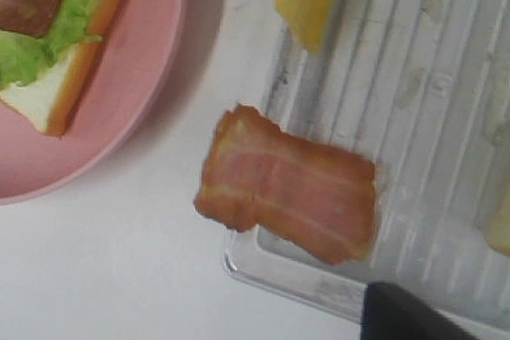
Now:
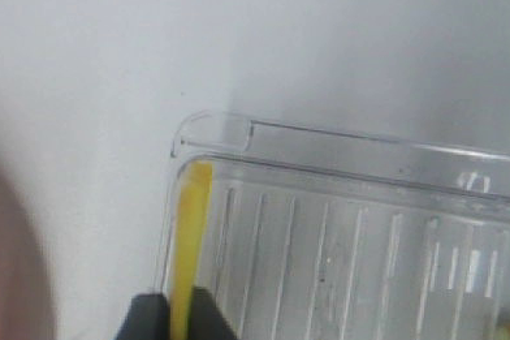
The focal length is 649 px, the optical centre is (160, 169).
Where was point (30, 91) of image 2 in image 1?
out of view
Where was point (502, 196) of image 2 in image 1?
out of view
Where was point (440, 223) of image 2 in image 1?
out of view
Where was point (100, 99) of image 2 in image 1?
out of view
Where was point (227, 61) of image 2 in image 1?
out of view
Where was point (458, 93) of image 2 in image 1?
out of view
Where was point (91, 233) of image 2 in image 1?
out of view
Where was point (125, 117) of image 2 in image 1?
out of view
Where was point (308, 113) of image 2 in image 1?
out of view
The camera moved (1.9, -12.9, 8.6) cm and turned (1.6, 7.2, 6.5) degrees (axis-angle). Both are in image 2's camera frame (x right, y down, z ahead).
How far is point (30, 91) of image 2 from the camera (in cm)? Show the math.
In image 1: out of view, so can't triangulate
Depth ≈ 23.0 cm
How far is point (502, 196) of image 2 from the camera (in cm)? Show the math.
In image 1: out of view, so can't triangulate
Depth ≈ 21.0 cm
